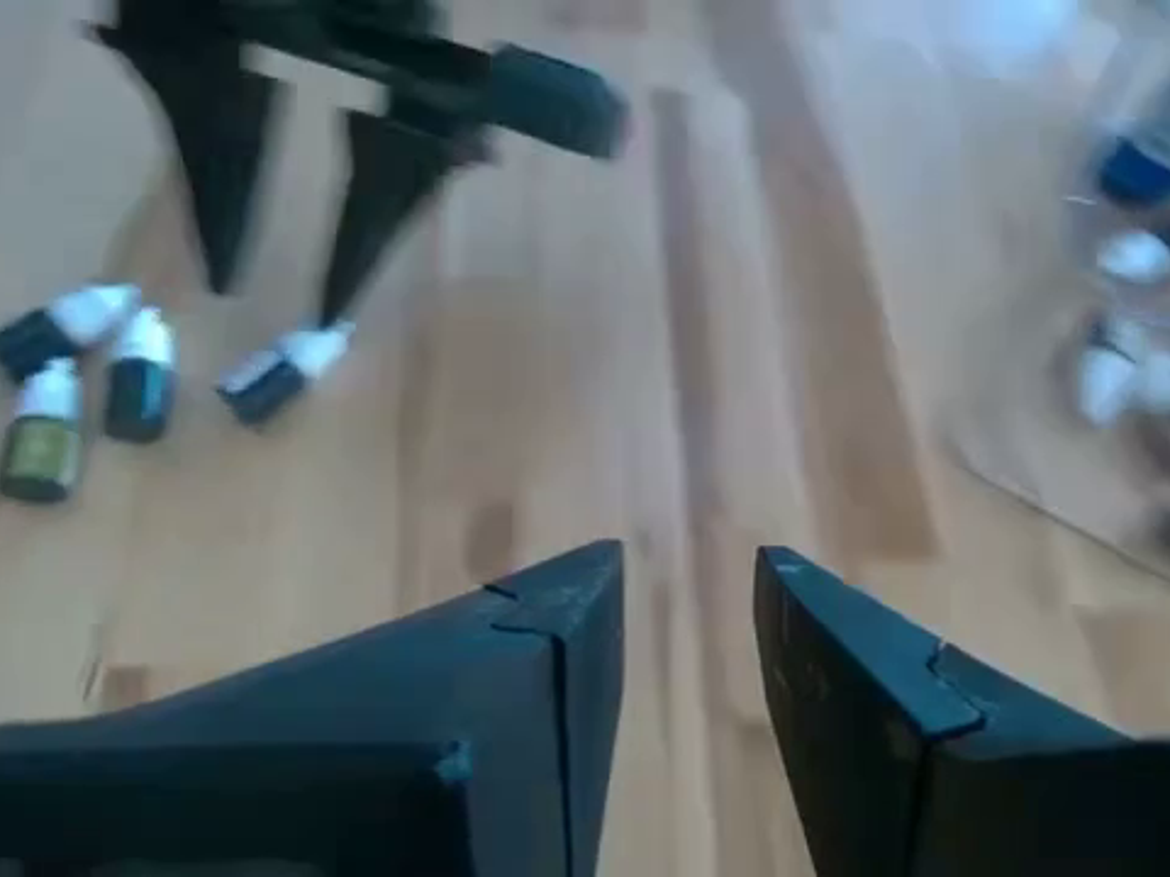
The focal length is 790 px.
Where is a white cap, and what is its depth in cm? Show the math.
Position in the image: (91, 308)
Opposite edges: (65, 333), (111, 286)
Span in the image = sqrt((111 - 65)^2 + (333 - 286)^2) = 66 px
Real span: about 2.2 cm
Distance from the camera = focal length * real span / span in the image = 790 * 2.2 / 66 = 26.3 cm
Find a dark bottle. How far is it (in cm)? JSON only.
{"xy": [140, 393], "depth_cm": 25.5}
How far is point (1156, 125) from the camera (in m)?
0.323
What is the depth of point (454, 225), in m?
0.319
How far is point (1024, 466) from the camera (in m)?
0.291
